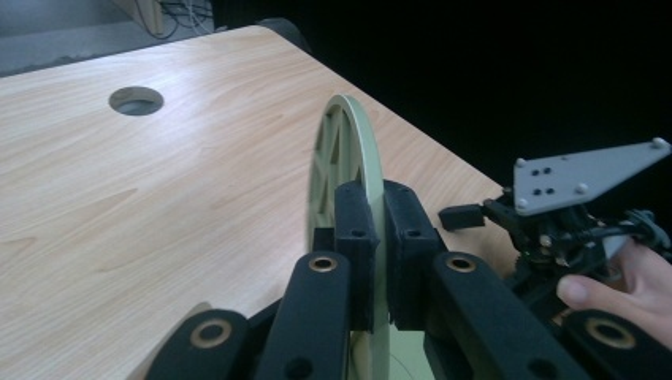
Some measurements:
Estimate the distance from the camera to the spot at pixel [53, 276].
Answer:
22.3 cm
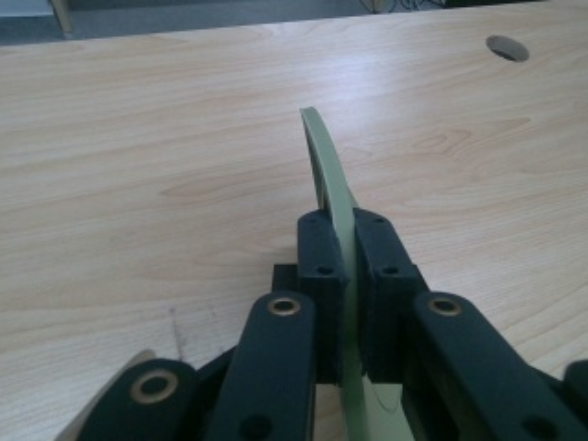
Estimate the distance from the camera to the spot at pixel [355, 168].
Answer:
29.4 cm
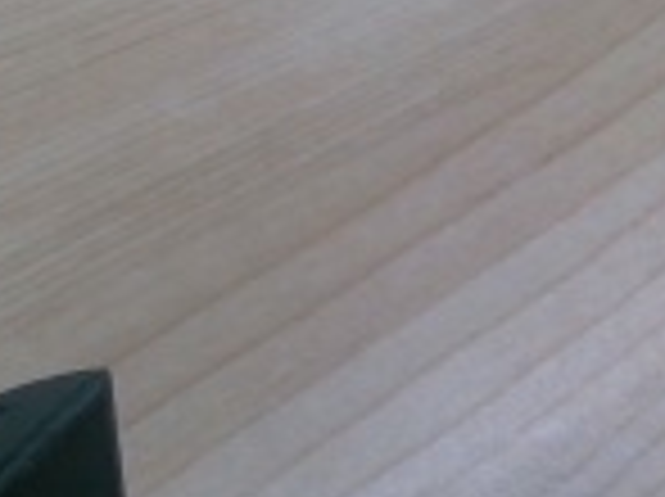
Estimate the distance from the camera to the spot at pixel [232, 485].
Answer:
14.0 cm
